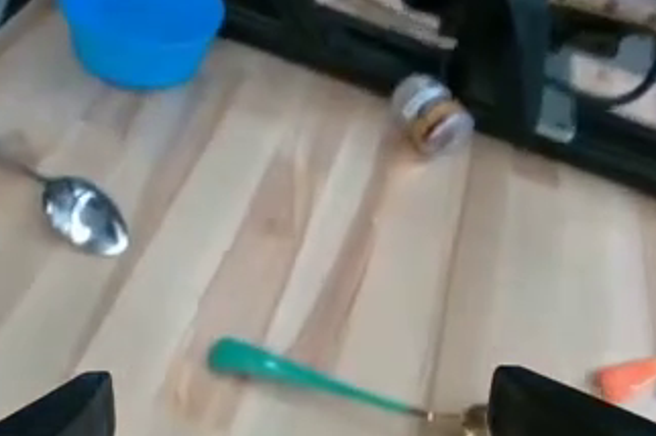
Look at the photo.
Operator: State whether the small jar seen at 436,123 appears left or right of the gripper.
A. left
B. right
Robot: B. right
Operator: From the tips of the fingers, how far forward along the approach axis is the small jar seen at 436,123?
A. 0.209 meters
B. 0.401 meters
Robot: B. 0.401 meters
